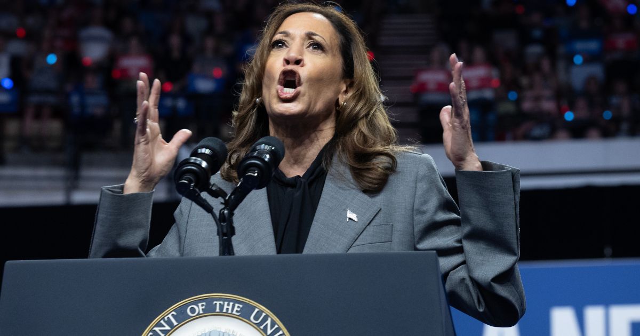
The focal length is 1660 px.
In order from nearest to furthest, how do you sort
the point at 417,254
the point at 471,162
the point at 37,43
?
the point at 417,254 → the point at 471,162 → the point at 37,43

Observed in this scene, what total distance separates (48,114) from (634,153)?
17.3ft

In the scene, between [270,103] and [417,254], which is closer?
[417,254]

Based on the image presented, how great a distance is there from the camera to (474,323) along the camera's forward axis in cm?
650

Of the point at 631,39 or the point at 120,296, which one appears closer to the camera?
the point at 120,296

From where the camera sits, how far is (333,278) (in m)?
2.51

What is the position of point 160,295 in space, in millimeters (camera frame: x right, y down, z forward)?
(-243, 195, 2535)

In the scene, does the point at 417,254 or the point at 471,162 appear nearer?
the point at 417,254

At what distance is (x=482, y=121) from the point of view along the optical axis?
13172 millimetres

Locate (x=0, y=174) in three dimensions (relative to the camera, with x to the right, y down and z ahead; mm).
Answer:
(-2600, 54, 13523)

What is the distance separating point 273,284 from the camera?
2.50m

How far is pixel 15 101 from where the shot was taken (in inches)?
564

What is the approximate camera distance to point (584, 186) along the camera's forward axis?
357 inches

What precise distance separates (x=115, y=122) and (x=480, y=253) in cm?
1104

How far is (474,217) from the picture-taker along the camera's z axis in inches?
130

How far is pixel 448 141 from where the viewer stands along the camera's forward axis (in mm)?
3361

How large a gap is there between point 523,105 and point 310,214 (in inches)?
404

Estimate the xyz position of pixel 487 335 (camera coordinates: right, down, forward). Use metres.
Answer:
(0.65, 0.65, 6.45)

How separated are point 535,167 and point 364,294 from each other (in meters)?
9.51

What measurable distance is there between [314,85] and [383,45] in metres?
14.4

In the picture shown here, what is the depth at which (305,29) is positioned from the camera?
4.09 metres

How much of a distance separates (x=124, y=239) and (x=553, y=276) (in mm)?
3463

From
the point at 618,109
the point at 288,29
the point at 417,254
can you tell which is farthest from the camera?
the point at 618,109
